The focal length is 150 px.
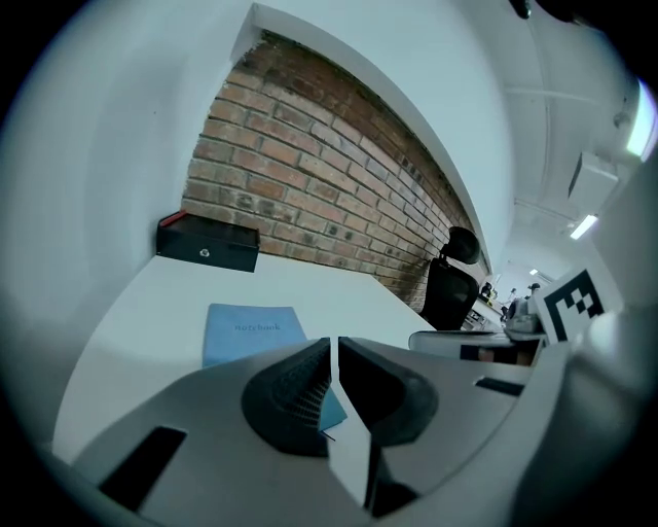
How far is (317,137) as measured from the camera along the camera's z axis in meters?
0.416

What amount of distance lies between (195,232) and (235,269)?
0.127 metres

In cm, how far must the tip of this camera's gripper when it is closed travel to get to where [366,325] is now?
27.9

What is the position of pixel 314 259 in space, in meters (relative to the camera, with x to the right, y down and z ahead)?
(-0.069, -0.008, 0.605)

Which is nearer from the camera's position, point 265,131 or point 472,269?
point 265,131

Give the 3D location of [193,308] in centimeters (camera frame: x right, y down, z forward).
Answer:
(-22.2, 7.5, 19.8)

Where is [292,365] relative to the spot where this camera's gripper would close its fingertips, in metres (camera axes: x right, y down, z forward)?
(-0.026, -0.006, -0.048)

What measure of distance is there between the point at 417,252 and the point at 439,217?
28.8cm

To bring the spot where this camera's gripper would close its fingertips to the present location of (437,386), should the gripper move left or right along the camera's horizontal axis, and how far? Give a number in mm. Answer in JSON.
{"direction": "right", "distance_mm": 28}

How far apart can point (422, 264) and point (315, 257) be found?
815 mm

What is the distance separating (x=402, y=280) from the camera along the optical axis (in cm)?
97.2

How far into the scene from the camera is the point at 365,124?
0.453 metres

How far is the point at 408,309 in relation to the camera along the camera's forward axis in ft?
1.805

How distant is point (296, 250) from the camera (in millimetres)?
555

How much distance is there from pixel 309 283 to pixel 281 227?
0.210m

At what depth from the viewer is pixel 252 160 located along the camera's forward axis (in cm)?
37.0

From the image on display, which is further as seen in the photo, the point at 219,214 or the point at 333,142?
the point at 333,142

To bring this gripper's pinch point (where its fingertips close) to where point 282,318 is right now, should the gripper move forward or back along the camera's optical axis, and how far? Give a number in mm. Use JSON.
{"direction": "forward", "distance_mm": 149}

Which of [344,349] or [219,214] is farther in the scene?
[219,214]

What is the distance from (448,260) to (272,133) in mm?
1054

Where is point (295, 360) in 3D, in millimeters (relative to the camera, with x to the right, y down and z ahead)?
(-18, 49, 68)

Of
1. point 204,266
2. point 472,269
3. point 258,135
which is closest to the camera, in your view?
point 204,266

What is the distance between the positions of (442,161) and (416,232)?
40.6 cm

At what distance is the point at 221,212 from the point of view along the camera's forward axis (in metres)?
0.390

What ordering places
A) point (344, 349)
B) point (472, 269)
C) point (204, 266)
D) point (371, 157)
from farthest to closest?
point (472, 269) > point (371, 157) > point (204, 266) > point (344, 349)

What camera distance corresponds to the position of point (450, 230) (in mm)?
812

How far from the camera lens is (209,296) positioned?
23.5 cm
